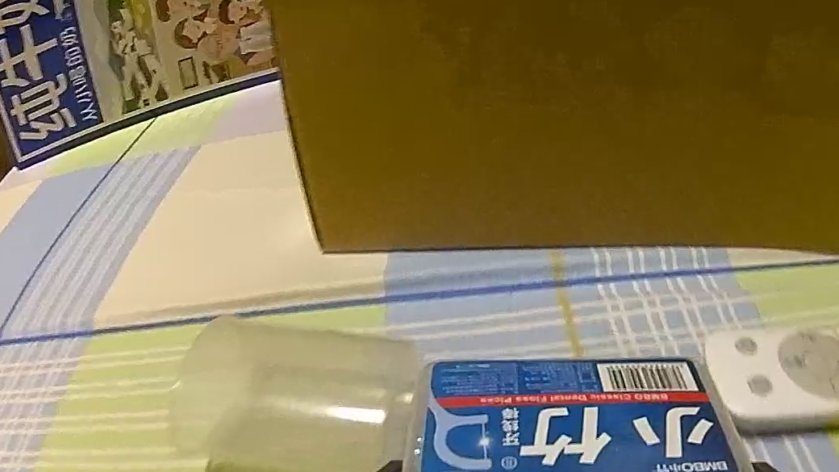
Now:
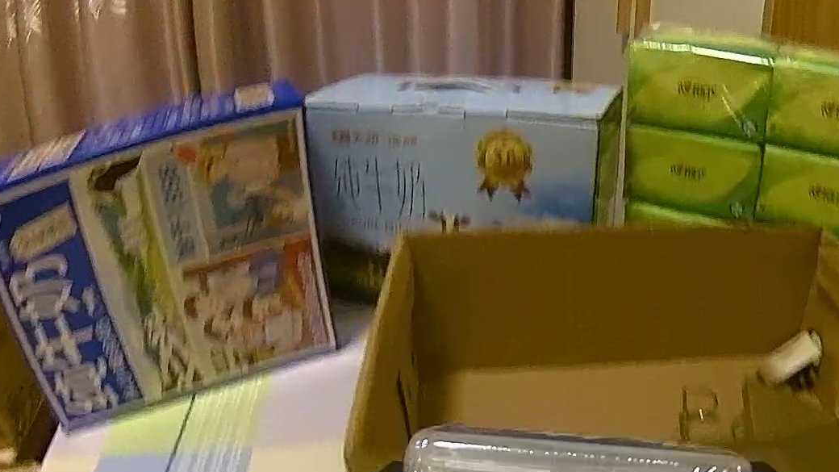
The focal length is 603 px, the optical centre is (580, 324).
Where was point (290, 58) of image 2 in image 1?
out of view
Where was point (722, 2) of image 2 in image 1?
out of view
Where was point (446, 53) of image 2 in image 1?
out of view
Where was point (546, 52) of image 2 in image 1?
out of view
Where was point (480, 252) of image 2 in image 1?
out of view
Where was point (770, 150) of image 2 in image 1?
out of view
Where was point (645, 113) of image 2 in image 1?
out of view
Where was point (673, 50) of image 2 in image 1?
out of view
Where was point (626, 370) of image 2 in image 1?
hidden
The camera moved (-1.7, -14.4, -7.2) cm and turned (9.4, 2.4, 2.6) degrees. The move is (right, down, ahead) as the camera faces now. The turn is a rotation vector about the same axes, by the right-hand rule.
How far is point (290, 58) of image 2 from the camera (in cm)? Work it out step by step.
In image 1: out of view, so can't triangulate
Depth ≈ 114.4 cm
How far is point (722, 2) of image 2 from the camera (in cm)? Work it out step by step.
In image 1: out of view, so can't triangulate
Depth ≈ 67.9 cm
